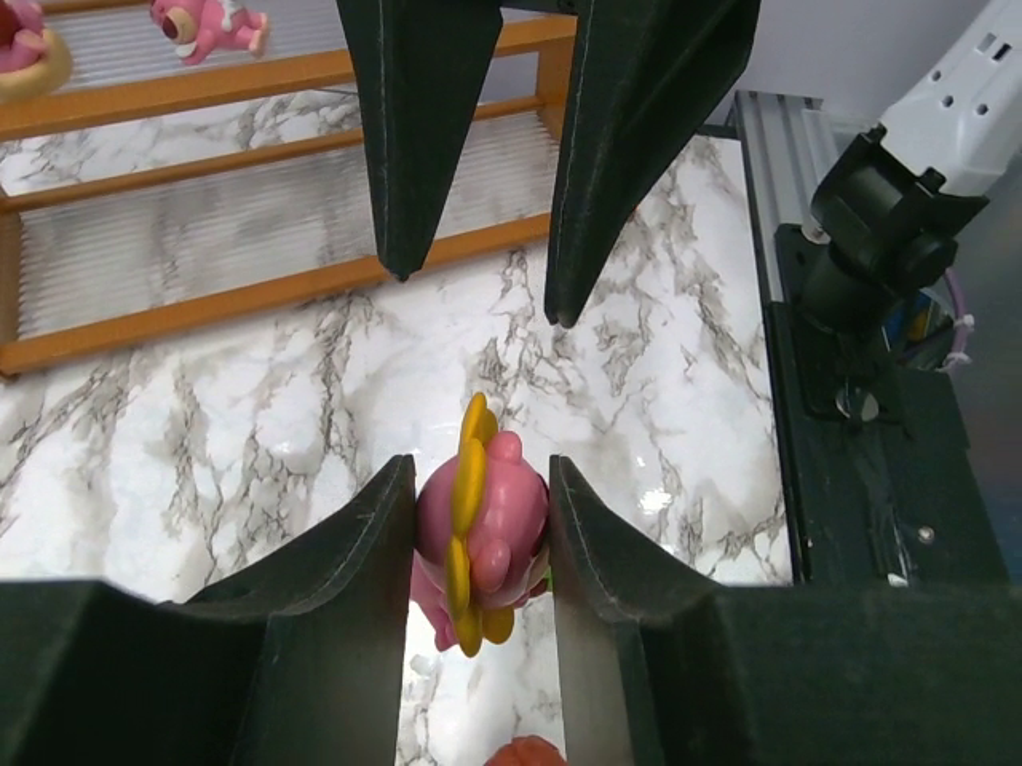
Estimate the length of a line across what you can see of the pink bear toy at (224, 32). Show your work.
Actual size ≈ 5.9 cm
Opposite edges: (163, 32), (267, 32)
Size in pixels = 267 - 163 = 104 px
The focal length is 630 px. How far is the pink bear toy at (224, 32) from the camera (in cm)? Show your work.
Depth = focal length * actual size / size in pixels = 630 * 5.9 / 104 = 35.7 cm
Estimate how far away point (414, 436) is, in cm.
42.1
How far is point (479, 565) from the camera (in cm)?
12.6
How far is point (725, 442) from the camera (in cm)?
43.0
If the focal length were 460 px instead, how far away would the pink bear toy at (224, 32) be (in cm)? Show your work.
Depth = focal length * actual size / size in pixels = 460 * 5.9 / 104 = 26.1 cm
